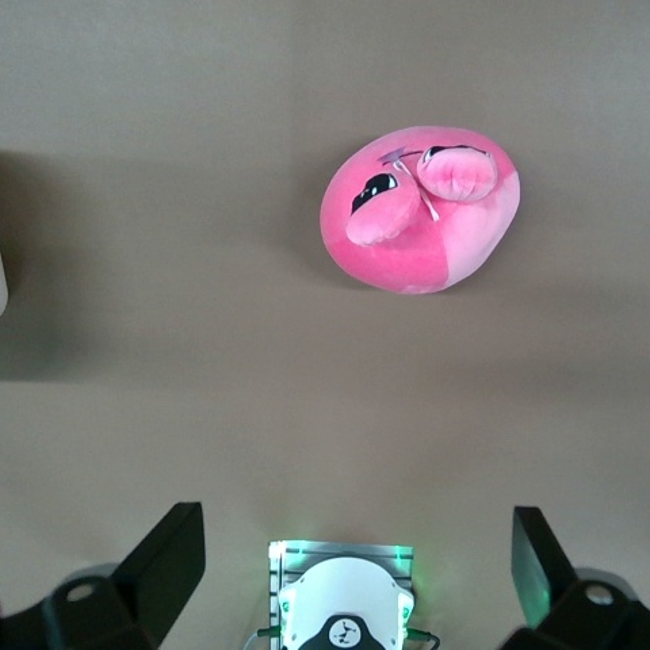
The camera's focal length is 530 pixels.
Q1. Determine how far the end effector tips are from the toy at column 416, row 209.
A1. Roughly 248 millimetres

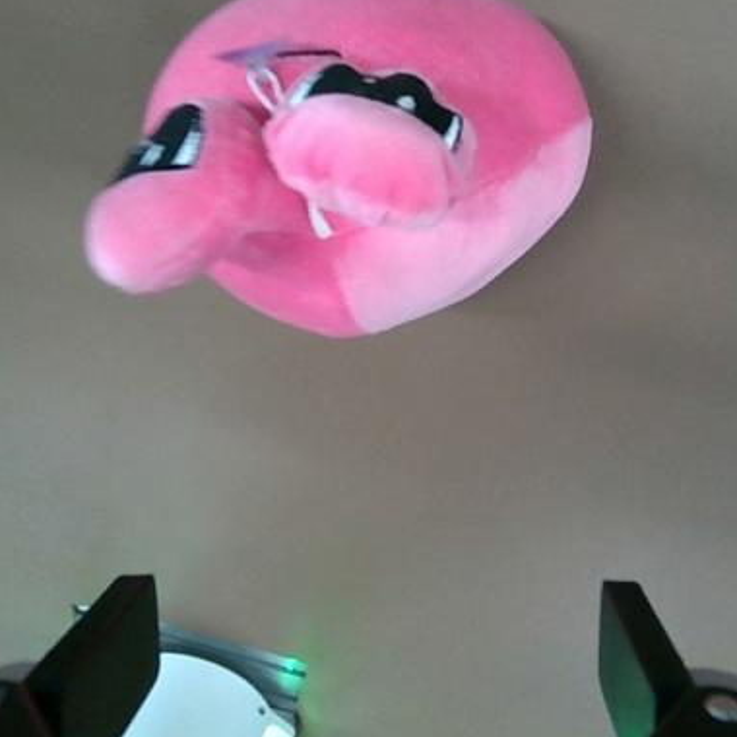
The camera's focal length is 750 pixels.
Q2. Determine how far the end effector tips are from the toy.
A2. Roughly 106 millimetres

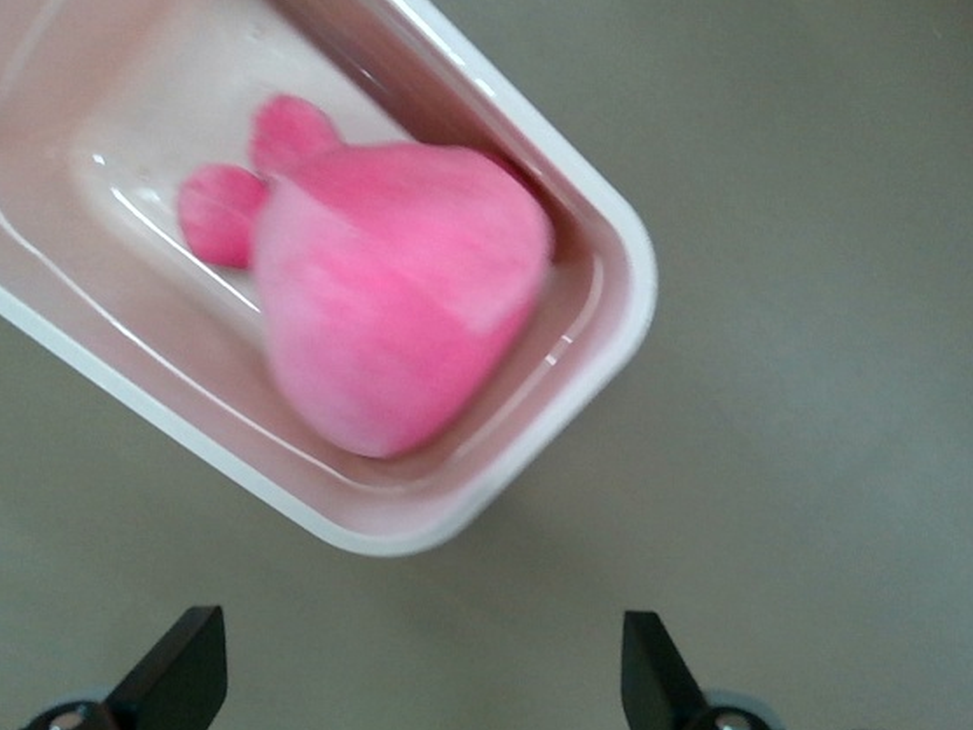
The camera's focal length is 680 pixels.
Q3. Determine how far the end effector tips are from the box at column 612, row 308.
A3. Roughly 229 millimetres

